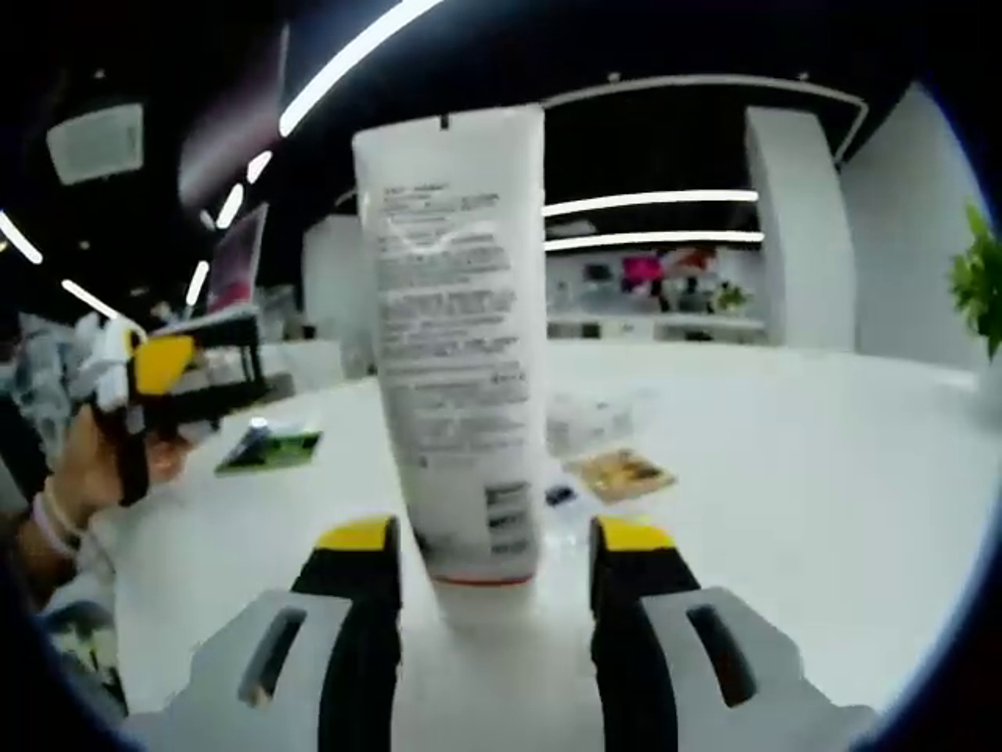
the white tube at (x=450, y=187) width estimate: 0.044 m.
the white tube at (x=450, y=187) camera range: 0.074 m.
